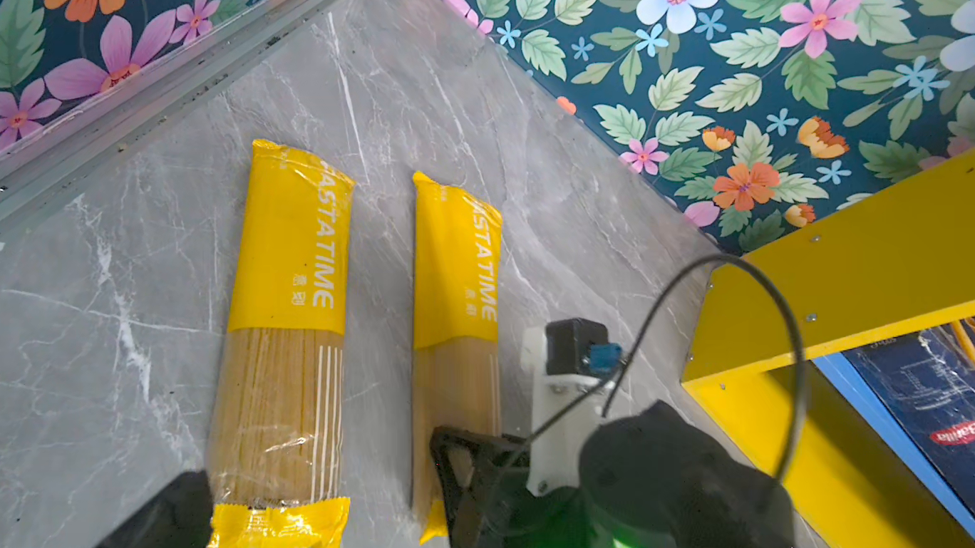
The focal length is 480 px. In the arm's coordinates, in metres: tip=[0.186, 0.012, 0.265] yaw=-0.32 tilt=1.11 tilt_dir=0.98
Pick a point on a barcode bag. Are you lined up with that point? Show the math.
Barcode bag: pixel (273, 463)
Going straight down, the gripper lands at: (246, 543)
Offset right in the image: about 0.007 m
Offset up in the image: about 0.037 m
Image right, in the arm's axes = (cos(yaw), sin(yaw)) = (cos(-0.32), sin(-0.32)) = (0.949, -0.315)
Image up, in the arm's axes = (-sin(yaw), cos(yaw)) = (0.315, 0.949)
Move = offset right * image right + offset up * image up = 0.007 * (0.949, -0.315) + 0.037 * (0.315, 0.949) = (0.018, 0.033) m
Target = tip + move = (0.186, 0.012) + (0.018, 0.033) = (0.204, 0.045) m
Length of the move = sqrt(0.018^2 + 0.033^2) = 0.038 m
Lined up (within 0.02 m)? 0.038 >= 0.02, so no
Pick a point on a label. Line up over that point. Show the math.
Label: pixel (292, 259)
Going straight down, the gripper lands at: (246, 543)
Offset right in the image: about -0.004 m
Offset up in the image: about 0.163 m
Image right, in the arm's axes = (cos(yaw), sin(yaw)) = (cos(-0.32), sin(-0.32)) = (0.949, -0.315)
Image up, in the arm's axes = (-sin(yaw), cos(yaw)) = (0.315, 0.949)
Move = offset right * image right + offset up * image up = -0.004 * (0.949, -0.315) + 0.163 * (0.315, 0.949) = (0.048, 0.156) m
Target = tip + move = (0.186, 0.012) + (0.048, 0.156) = (0.234, 0.168) m
Length of the move = sqrt(0.048^2 + 0.156^2) = 0.163 m
Already lined up (within 0.02 m)? 0.163 >= 0.02, so no
